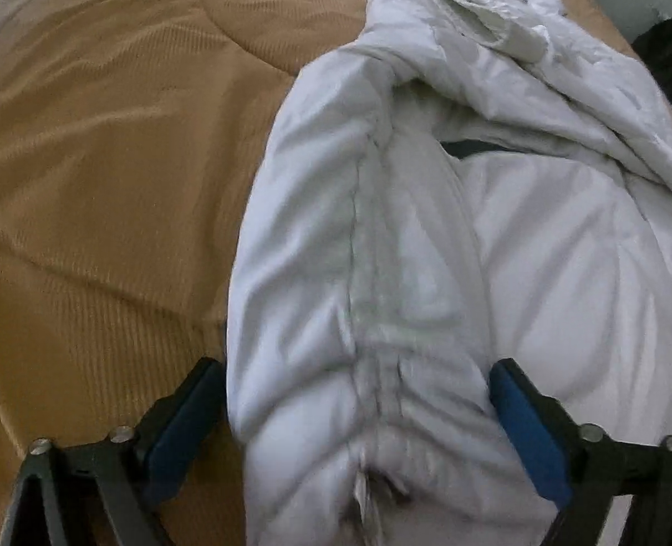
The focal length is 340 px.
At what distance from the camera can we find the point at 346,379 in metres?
0.086

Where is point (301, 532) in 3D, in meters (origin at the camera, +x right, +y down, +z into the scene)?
(-0.011, 0.071, 0.073)

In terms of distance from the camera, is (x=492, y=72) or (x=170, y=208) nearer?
(x=170, y=208)

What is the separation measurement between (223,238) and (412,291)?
6.3 centimetres

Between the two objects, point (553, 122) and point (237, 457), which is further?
point (553, 122)

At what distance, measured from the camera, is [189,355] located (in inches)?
3.70

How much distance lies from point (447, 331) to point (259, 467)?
2.62 inches

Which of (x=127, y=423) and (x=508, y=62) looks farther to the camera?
(x=508, y=62)

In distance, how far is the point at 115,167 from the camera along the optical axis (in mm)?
107

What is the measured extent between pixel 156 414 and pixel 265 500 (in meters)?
0.038

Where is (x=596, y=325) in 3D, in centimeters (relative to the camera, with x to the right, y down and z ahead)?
(10.5, 2.2, 10.8)

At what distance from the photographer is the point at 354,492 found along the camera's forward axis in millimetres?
77

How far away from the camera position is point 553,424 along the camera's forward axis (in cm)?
6.6

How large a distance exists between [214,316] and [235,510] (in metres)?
0.063

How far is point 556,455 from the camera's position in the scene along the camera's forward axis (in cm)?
5.8

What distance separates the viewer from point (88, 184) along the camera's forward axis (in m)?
0.100

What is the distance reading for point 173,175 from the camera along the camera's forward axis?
11.3 centimetres
